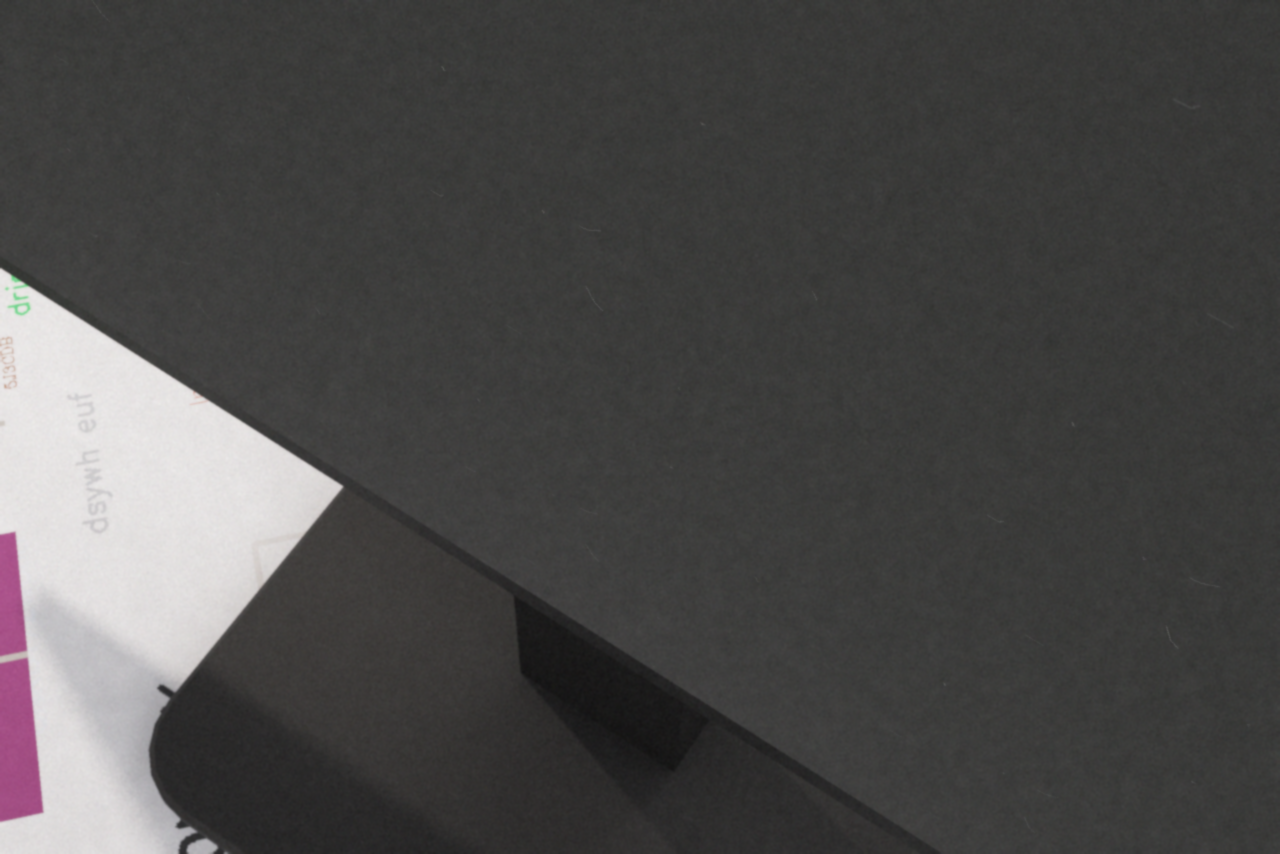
Q1. Checking: how far is the spot at (502, 828) from my camera right now?
A) 1144 millimeters
B) 559 millimeters
A1. B

Q2. Q: distance between the spot at (781, 836) and the spot at (230, 666)?
A) 171 millimeters
B) 97 millimeters
A2. A

Q3. Relative to the spot at (1245, 65), how far back does the spot at (781, 836) sit?
A) 1625 millimeters
B) 761 millimeters
C) 357 millimeters
D) 3466 millimeters
A3. C

Q4. Please give distance of the spot at (502, 828) from the spot at (7, 281).
A) 122 millimeters
B) 256 millimeters
A4. B

